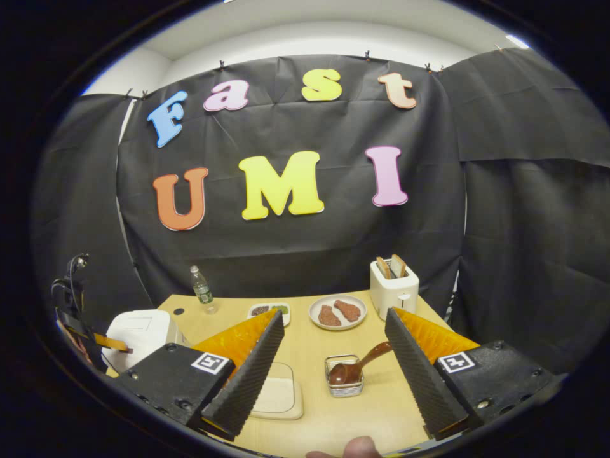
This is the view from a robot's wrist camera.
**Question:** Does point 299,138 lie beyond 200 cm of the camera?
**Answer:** no

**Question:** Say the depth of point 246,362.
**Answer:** 7.3 cm

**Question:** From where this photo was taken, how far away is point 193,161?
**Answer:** 82.3 cm

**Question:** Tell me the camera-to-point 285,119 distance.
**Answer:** 82.2 cm

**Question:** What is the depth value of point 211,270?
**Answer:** 88.0 cm

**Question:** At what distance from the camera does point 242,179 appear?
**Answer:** 85.2 cm

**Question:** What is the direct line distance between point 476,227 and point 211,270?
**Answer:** 132.5 cm

